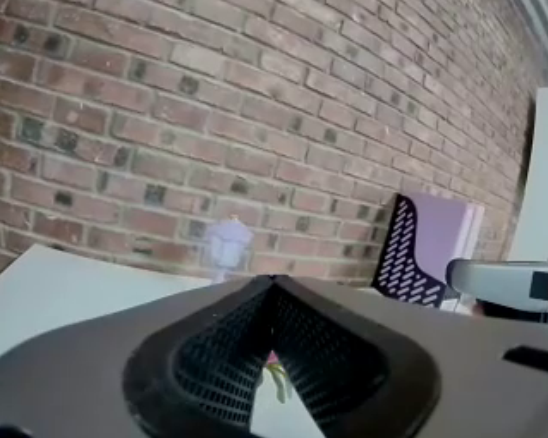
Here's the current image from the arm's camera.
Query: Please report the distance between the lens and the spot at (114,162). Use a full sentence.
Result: The z-distance from the camera to the spot at (114,162) is 45.9 centimeters.
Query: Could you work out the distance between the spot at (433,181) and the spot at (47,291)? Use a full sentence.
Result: The Euclidean distance from the spot at (433,181) to the spot at (47,291) measures 110.2 centimeters.
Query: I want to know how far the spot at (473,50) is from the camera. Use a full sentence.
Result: The spot at (473,50) is at a depth of 79.2 centimeters.
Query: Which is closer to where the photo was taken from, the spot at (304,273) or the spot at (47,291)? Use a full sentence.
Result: Of the spot at (304,273) and the spot at (47,291), the one in front from the camera's view is the spot at (47,291).
